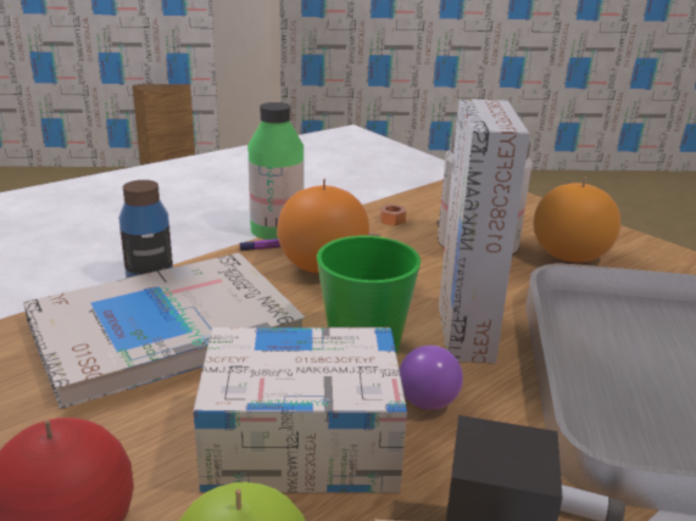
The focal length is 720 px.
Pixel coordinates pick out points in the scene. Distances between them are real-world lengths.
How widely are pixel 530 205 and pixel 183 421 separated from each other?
0.504m

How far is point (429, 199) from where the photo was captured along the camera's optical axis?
0.831 metres

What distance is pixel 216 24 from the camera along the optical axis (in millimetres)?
2551

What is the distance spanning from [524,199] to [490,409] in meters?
0.251

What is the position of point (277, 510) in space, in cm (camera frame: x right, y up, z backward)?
(-3.2, -11.4, -32.7)

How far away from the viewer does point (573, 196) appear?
2.173 feet

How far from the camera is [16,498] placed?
0.332 meters

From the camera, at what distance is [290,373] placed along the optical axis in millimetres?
420

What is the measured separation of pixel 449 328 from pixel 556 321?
10.8 cm

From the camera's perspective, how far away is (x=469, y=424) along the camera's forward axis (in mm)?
377

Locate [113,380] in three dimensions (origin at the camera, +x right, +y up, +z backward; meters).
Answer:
(-0.162, -0.083, -0.490)

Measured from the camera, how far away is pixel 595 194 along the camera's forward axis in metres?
0.664

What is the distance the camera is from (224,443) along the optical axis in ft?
1.305

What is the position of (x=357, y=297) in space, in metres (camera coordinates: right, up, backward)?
(0.007, -0.026, -0.496)

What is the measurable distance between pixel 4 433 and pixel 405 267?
0.298m

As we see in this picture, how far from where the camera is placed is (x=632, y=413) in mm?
490
